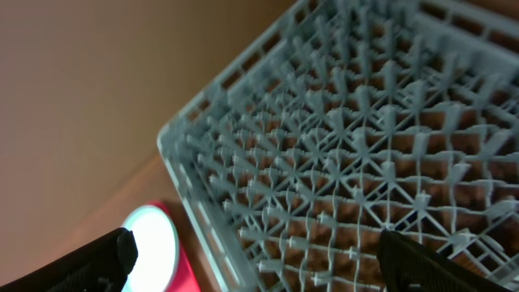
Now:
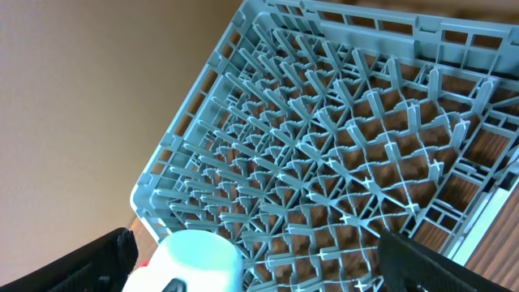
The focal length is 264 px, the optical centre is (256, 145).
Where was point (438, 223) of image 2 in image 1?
[478, 260]
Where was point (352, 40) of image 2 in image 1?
[444, 42]
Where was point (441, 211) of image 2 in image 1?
[486, 249]
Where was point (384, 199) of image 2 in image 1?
[424, 218]
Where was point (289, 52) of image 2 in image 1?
[366, 35]
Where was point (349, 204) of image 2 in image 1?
[385, 211]
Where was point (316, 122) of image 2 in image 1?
[373, 118]
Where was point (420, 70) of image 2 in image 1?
[511, 98]
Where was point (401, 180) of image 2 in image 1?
[452, 205]
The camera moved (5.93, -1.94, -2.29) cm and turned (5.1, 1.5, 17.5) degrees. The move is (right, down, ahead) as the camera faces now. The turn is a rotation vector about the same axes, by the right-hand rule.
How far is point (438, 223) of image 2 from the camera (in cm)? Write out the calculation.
Same point in image 1: (478, 260)
Lens distortion: small
Without the rotation = (478, 260) rotated by (-5.1, -1.5, -17.5) degrees = (501, 212)
Disparity in x = 501 - 438 = 63 px
Pixels from centre = 501 - 256 = 245 px
Depth = (focal length * move right - pixels from centre * move ahead) / disparity = (264 * 5.93 - 245 * (-2.29)) / 63 = (1565.52 - (-561.05)) / 63 = 2126.57 / 63 = 33.8 cm
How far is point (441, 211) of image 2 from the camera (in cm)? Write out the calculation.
Same point in image 1: (486, 249)
Lens distortion: small
Without the rotation = (486, 249) rotated by (-5.1, -1.5, -17.5) degrees = (504, 199)
Disparity in x = 504 - 441 = 63 px
Pixels from centre = 504 - 256 = 248 px
Depth = (focal length * move right - pixels from centre * move ahead) / disparity = (264 * 5.93 - 248 * (-2.29)) / 63 = (1565.52 - (-567.92)) / 63 = 2133.44 / 63 = 33.9 cm
